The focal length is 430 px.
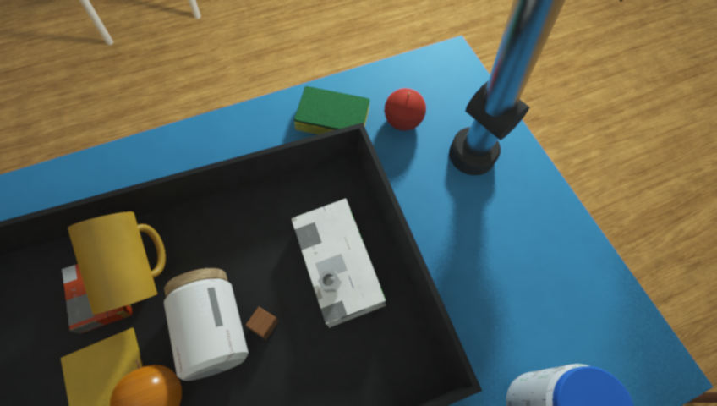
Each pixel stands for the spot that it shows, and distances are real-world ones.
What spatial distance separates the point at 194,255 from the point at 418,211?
34.3cm

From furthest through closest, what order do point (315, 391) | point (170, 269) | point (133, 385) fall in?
point (170, 269)
point (315, 391)
point (133, 385)

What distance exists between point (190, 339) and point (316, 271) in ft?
0.575

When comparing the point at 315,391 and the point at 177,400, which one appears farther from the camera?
the point at 315,391

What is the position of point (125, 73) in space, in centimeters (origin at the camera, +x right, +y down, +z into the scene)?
(-95.2, -53.1, 176.1)

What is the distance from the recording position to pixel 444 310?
1.772 feet

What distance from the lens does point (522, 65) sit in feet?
1.556

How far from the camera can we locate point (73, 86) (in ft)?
5.637

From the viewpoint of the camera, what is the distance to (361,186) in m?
0.691

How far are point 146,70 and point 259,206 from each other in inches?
56.25

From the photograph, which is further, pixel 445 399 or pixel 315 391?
pixel 315 391

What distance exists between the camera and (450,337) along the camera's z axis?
532 millimetres

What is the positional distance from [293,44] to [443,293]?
155.0 cm

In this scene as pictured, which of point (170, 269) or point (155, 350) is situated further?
point (170, 269)

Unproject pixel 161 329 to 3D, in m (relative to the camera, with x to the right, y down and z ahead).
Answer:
(-0.267, 0.171, 0.582)

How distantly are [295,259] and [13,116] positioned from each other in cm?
164.2

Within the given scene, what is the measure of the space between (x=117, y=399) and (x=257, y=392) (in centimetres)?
15.9

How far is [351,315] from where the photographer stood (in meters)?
0.574

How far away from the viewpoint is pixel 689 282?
1.496 meters

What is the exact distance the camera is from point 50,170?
26.70 inches

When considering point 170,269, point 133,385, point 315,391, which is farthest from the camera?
point 170,269

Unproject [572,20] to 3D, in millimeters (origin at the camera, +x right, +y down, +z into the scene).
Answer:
(1010, -859, 2030)

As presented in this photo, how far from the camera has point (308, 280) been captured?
24.44 inches
